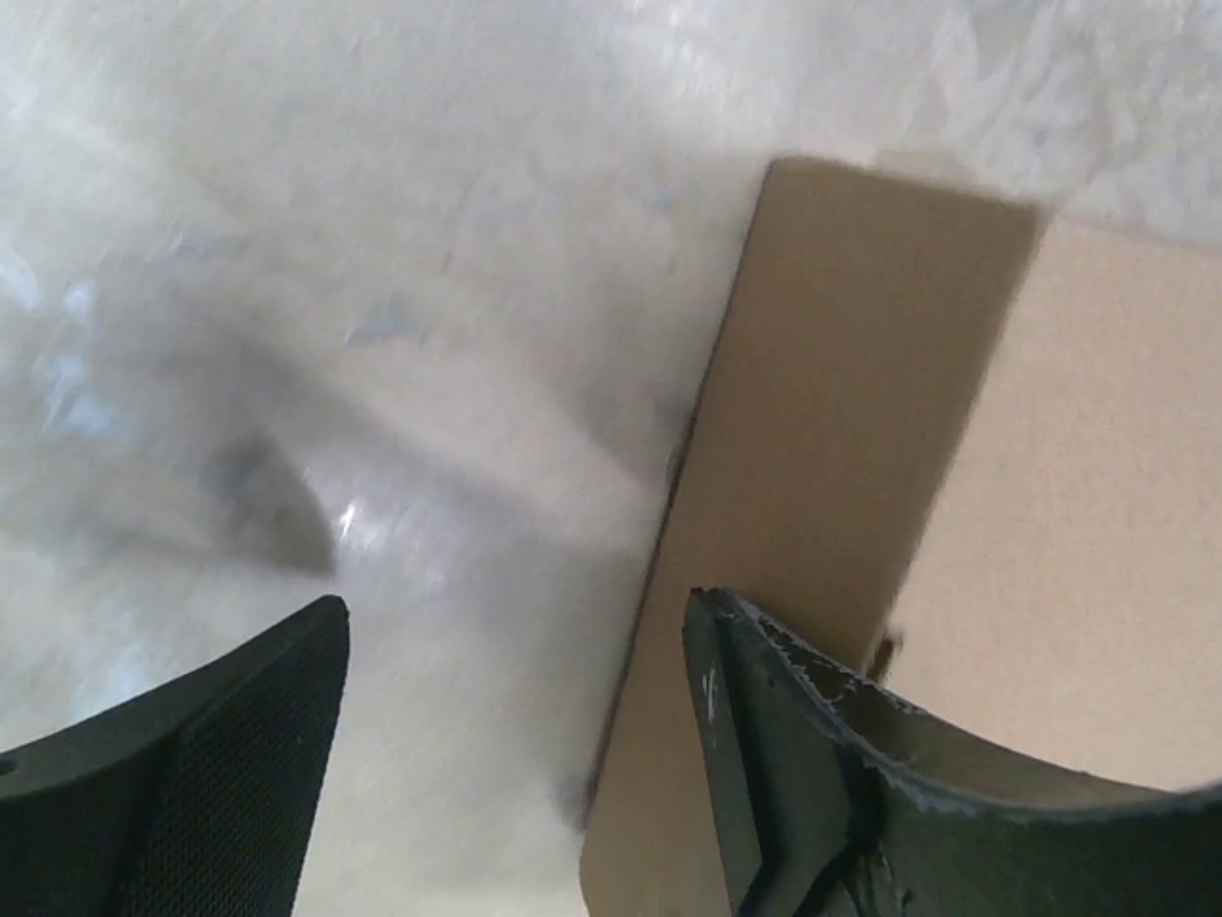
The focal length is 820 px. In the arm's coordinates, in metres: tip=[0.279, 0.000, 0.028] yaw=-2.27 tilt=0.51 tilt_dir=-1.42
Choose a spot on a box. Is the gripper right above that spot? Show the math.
Box: at (1053, 505)
Going straight down, the gripper lands at: (498, 542)
Error right in the image ≈ 0.075 m
Error up in the image ≈ 0.026 m
Image right, in the arm's axes = (cos(yaw), sin(yaw)) = (cos(-2.27), sin(-2.27)) = (-0.644, -0.765)
Image up, in the arm's axes = (-sin(yaw), cos(yaw)) = (0.765, -0.644)
Move = error right · image right + error up · image up = 0.075 · (-0.644, -0.765) + 0.026 · (0.765, -0.644) = (-0.028, -0.074) m
Goal = tip + move = (0.279, 0.000) + (-0.028, -0.074) = (0.251, -0.074) m
Distance to move = √((-0.028)² + (-0.074)²) = 0.079 m
Lined up (within 0.02 m)? 0.079 ≥ 0.02, so no
